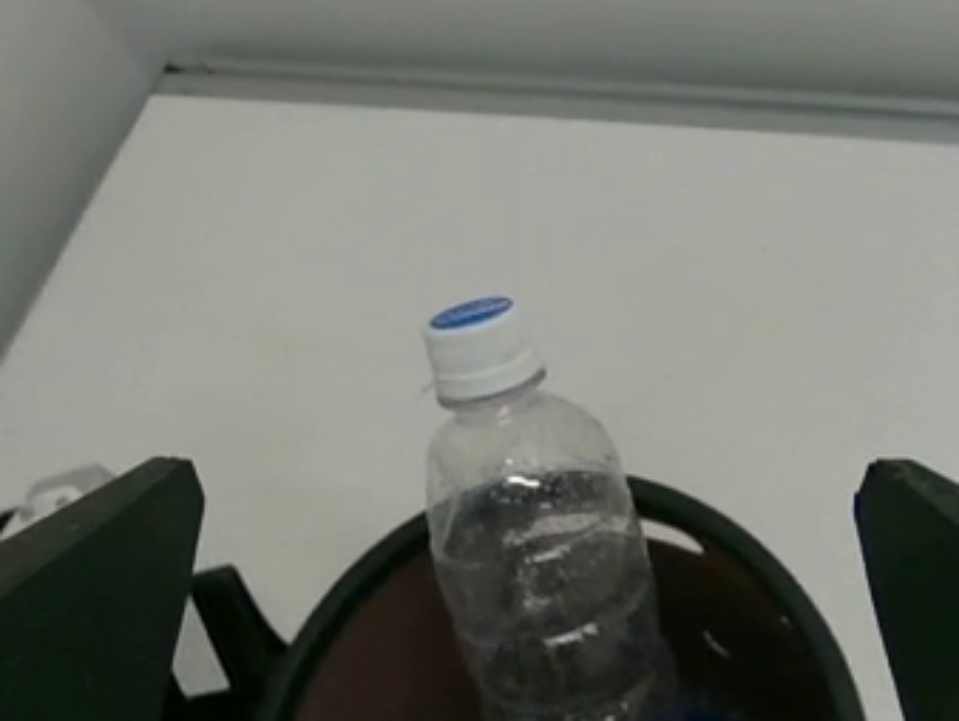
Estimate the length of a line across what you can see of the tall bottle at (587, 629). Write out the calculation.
Actual size ~ 6.0 cm
Edges: (467, 666), (657, 609)
Apparent size = sqrt((657 - 467)**2 + (666 - 609)**2) = 198 px
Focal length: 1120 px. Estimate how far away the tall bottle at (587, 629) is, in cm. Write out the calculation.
Distance = focal length * actual size / apparent size = 1120 * 6.0 / 198 = 33.9 cm
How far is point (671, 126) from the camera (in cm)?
75.3
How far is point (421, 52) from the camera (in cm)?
87.9
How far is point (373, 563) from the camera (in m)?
0.378
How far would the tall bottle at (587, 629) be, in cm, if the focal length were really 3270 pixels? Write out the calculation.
Distance = focal length * actual size / apparent size = 3270 * 6.0 / 198 = 99.1 cm
